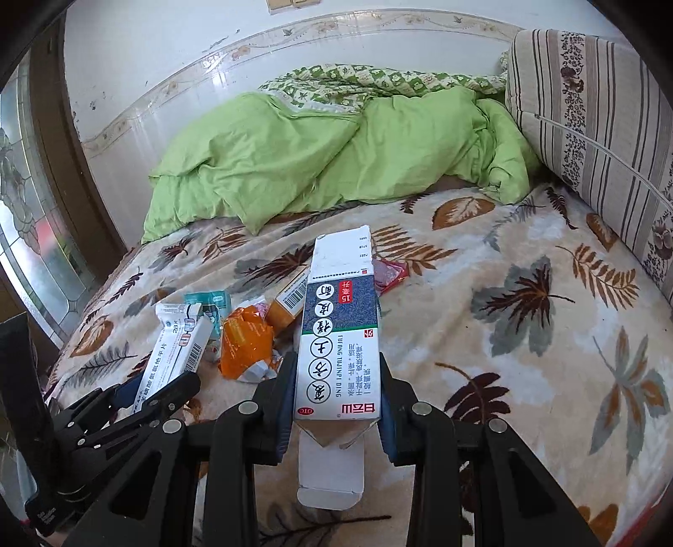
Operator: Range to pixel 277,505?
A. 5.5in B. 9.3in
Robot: A
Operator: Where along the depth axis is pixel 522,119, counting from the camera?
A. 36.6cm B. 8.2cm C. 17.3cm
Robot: A
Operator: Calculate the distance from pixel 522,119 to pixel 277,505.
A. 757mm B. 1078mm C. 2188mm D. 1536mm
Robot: A
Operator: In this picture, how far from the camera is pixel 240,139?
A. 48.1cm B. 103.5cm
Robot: A
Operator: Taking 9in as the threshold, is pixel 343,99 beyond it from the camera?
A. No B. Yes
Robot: B
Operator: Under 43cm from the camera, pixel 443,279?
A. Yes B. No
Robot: A
